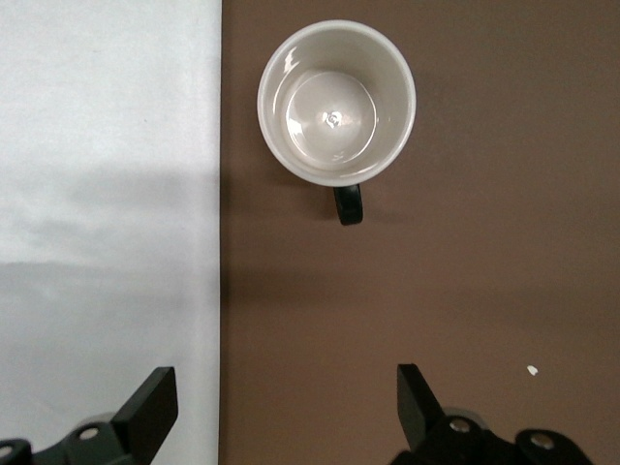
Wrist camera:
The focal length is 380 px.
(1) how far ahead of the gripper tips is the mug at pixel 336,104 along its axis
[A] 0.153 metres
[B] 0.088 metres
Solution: A
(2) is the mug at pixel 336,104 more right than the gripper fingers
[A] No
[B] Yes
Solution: B
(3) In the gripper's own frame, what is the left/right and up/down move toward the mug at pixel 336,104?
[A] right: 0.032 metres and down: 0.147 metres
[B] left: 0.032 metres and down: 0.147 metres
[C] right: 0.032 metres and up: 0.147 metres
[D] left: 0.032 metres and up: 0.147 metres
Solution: C
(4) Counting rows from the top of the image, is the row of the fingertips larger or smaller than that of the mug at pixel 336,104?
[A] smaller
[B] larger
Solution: B
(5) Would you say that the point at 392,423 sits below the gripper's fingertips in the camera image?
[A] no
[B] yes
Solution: B
